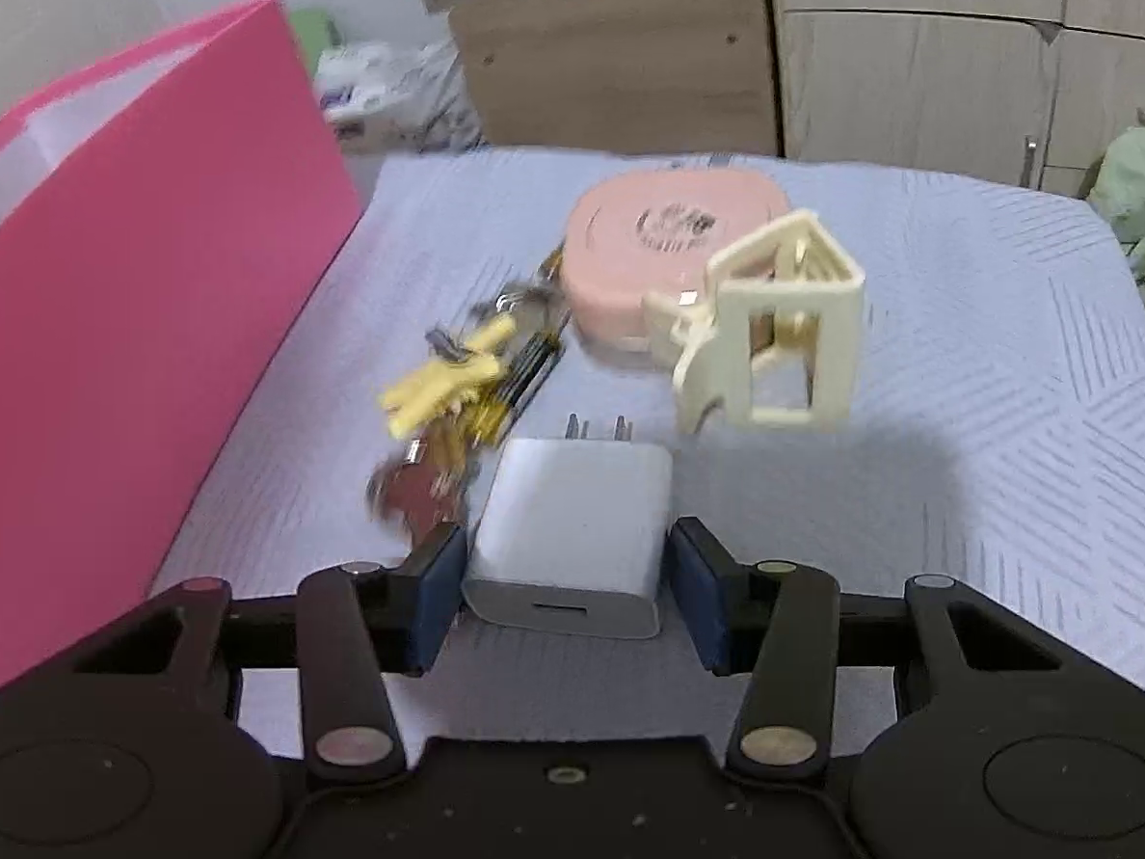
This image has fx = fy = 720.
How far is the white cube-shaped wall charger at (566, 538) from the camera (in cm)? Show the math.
True size ≈ 3.9 cm
Endpoints: (558, 631), (576, 439)
Apparent size = √((576 - 558)² + (631 - 439)²) = 193 px
Depth = focal length × true size / apparent size = 720 × 3.9 / 193 = 14.5 cm
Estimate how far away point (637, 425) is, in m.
0.19
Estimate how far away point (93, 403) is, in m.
0.17
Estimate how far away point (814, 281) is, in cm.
16.3
